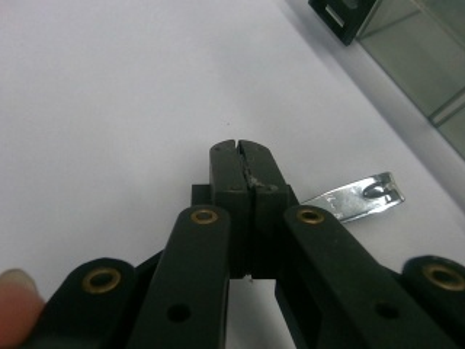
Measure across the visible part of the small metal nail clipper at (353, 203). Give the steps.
Real size ≈ 1.2 cm
Edges: (347, 185), (358, 218)
Size in the image = √((358 - 347)² + (218 - 185)²) = 35 px
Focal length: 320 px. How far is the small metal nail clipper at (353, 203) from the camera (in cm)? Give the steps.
Distance from the camera = focal length × real size / size in the image = 320 × 1.2 / 35 = 11.0 cm
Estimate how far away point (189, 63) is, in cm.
13.4
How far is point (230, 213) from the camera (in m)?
0.077
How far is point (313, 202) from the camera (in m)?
0.113
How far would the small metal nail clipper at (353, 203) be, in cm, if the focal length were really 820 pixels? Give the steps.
Distance from the camera = focal length × real size / size in the image = 820 × 1.2 / 35 = 28.1 cm
